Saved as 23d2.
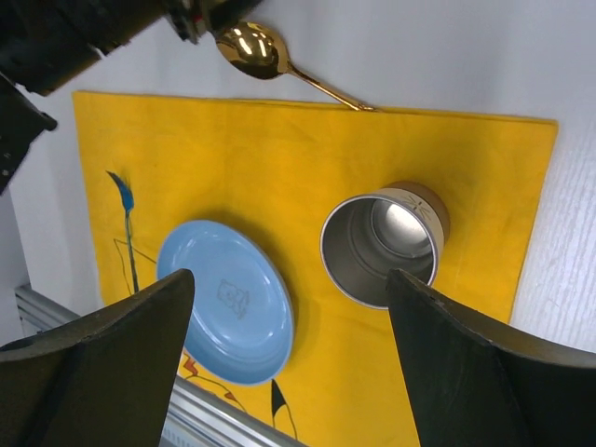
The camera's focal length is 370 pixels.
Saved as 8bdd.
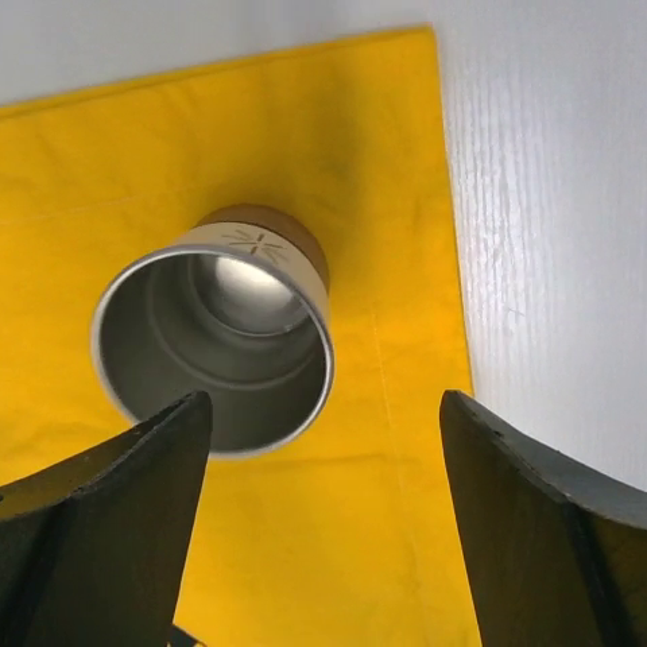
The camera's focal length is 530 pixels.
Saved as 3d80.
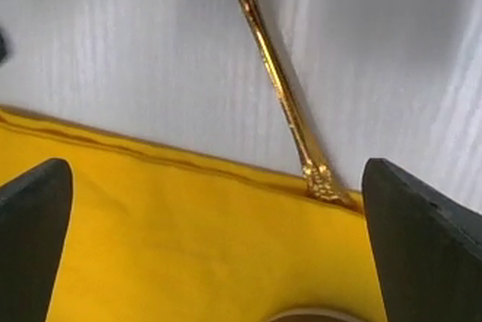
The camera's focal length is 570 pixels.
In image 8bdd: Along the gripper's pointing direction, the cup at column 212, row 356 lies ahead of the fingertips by 5.4 cm.
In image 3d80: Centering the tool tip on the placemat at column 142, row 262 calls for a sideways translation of 3.3 cm left.
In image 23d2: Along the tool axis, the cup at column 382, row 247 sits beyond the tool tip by 10.6 cm.
